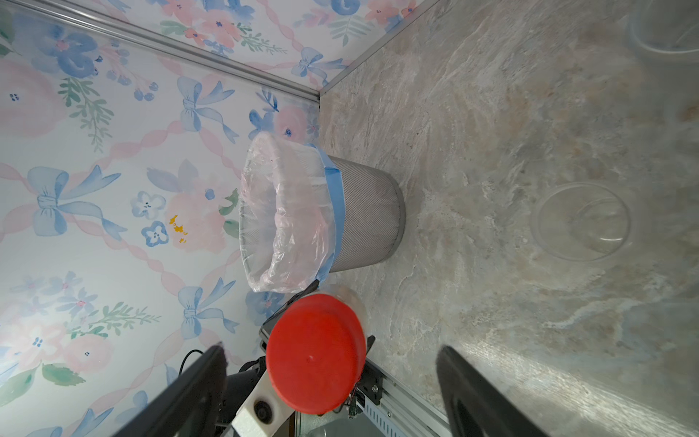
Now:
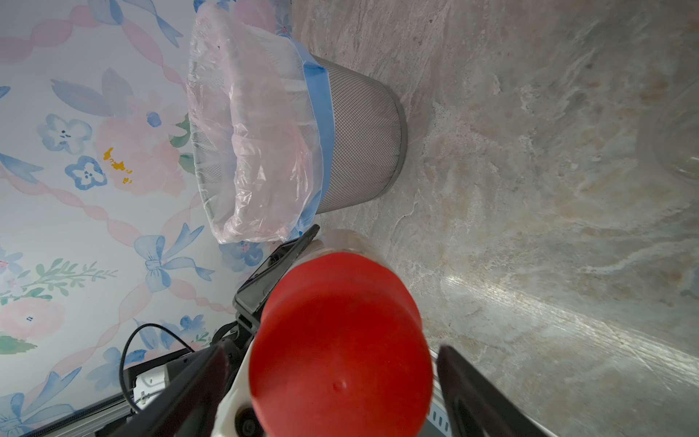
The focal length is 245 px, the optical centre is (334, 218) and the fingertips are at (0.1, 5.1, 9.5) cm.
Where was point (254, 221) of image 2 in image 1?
[283, 274]
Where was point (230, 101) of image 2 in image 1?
[276, 192]
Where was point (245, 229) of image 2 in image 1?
[276, 279]
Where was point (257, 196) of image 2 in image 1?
[287, 255]
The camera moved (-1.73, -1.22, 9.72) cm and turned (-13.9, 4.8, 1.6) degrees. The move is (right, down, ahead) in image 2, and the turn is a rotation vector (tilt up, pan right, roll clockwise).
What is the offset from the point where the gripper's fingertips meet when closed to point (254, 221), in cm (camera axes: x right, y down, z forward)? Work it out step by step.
Match in image 1: (283, 274)
Lens distortion: small
Without the rotation = (283, 274) rotated by (13.9, -4.8, -1.6) degrees = (263, 216)
Disparity in x = 263 - 254 = 9 px, too small to triangulate
Estimated depth ≈ 27.7 cm
Right of the camera = (x - centre x) · depth / focal length = (254 - 334) · 27.7 / 245 = -9.0 cm
Down from the camera = (y - centre y) · depth / focal length = (221 - 218) · 27.7 / 245 = 0.3 cm
Offset = (right, down, depth) - fingertips = (-9.0, 0.3, 27.7) - (0.1, 5.1, 9.5) = (-9.1, -4.8, 18.2) cm
Would the fingertips close on that exact spot? no
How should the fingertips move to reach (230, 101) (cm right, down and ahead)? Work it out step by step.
Match in image 1: (276, 192)
Lens distortion: small, but non-square pixels can throw off triangulation
Estimated depth ≈ 21.9 cm
Right of the camera ≈ -9.2 cm
Down from the camera ≈ -9.8 cm
Offset = (right, down, depth) - fingertips = (-9.2, -9.8, 21.9) - (0.1, 5.1, 9.5) = (-9.3, -14.9, 12.4) cm
Would the fingertips close on that exact spot? no
